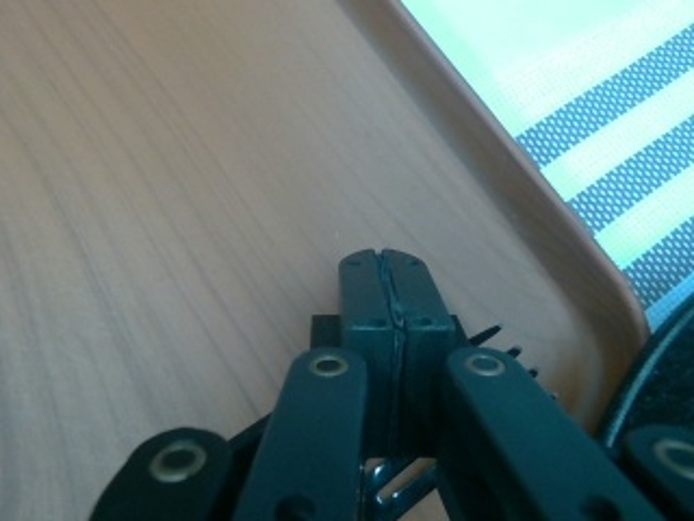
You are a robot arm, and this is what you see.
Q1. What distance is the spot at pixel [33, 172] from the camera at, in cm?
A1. Approximately 11.6cm.

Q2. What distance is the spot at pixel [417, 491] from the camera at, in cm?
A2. Approximately 8.6cm.

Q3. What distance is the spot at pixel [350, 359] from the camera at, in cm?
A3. Approximately 7.1cm.

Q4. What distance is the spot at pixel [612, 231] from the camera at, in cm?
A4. Approximately 12.9cm.

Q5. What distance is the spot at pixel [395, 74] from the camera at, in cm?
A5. Approximately 13.0cm.

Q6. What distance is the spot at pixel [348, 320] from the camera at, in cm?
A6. Approximately 7.5cm.

